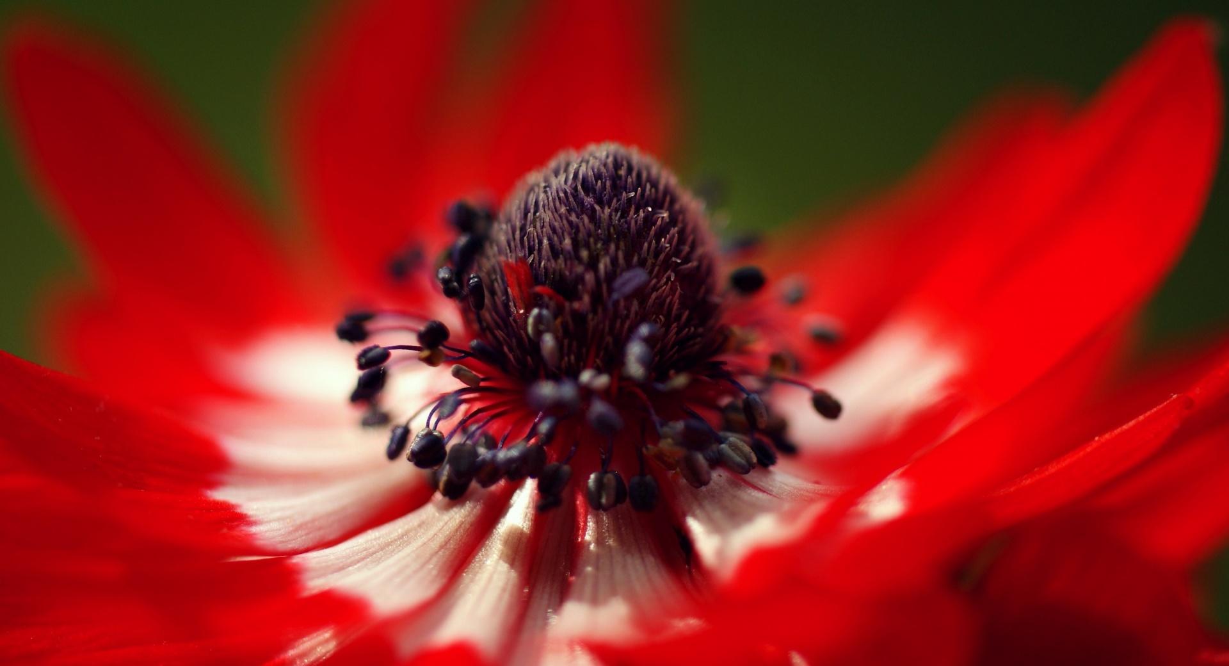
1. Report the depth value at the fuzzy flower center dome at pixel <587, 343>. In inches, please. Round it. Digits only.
3
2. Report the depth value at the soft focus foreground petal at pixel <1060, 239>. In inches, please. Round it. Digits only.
4
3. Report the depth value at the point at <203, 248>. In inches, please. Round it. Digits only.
4
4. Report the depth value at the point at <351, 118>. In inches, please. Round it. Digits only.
4
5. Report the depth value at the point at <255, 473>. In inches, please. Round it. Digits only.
3
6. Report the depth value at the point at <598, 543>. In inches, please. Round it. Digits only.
3
